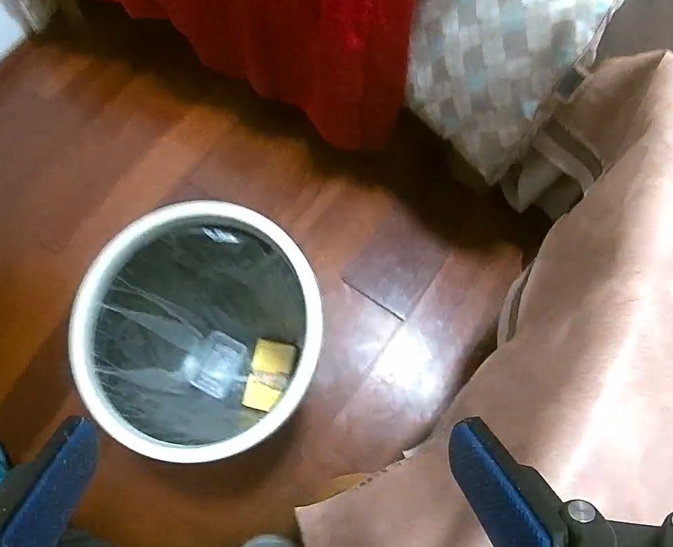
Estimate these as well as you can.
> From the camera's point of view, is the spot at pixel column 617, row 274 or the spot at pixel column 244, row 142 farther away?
the spot at pixel column 244, row 142
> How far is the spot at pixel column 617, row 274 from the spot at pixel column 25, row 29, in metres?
about 1.655 m
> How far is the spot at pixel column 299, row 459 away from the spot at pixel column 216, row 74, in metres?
about 0.808 m
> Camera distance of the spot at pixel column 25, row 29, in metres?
about 0.977 m
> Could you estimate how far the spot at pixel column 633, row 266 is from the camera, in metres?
about 0.199 m
